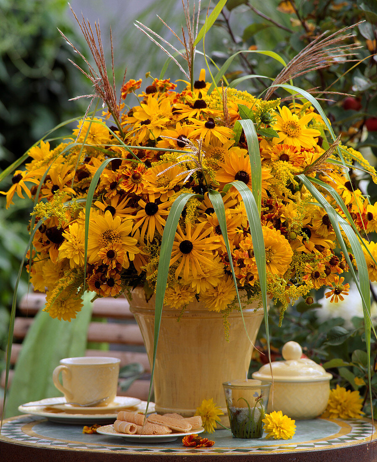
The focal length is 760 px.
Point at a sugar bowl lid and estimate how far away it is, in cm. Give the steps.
Position in the image: (293, 367)
Edge pixels: (254, 373), (331, 374)
Apparent span = √((331 − 254)² + (374 − 373)²) = 77 px
True span ≈ 13.0 cm
Depth = focal length × true span / apparent span = 760 × 13.0 / 77 = 128.3 cm
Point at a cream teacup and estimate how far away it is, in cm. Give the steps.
Position in the image: (88, 379)
Edge pixels: (52, 379), (117, 379)
Apparent span = 117 − 52 = 65 px
True span ≈ 11.1 cm
Depth = focal length × true span / apparent span = 760 × 11.1 / 65 = 129.8 cm
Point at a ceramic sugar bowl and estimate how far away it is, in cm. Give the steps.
Position in the image: (296, 384)
Edge pixels: (281, 350), (317, 415)
Apparent span = √((317 − 281)² + (415 − 350)²) = 74 px
True span ≈ 12.4 cm
Depth = focal length × true span / apparent span = 760 × 12.4 / 74 = 127.4 cm
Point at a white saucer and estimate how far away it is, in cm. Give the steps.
Position in the image: (82, 416)
Edge pixels: (19, 411), (153, 409)
Apparent span = √((153 − 19)² + (411 − 409)²) = 134 px
True span ≈ 22.6 cm
Depth = focal length × true span / apparent span = 760 × 22.6 / 134 = 128.2 cm
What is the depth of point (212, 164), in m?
1.11
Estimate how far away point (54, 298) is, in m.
1.11
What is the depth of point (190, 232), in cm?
105.2
